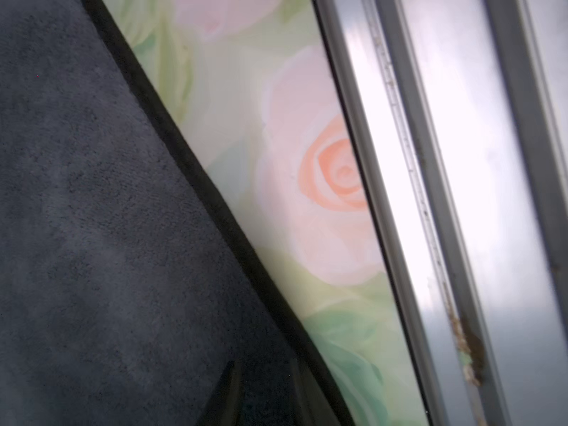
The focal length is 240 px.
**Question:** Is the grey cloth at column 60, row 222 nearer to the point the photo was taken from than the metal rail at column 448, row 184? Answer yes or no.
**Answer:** no

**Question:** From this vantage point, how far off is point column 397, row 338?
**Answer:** 0.089 meters

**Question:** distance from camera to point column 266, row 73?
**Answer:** 0.091 meters

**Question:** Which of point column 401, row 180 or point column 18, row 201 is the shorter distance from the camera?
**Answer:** point column 401, row 180

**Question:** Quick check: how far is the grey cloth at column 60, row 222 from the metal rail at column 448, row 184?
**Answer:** 0.176 meters

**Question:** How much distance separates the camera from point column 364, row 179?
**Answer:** 0.088 meters

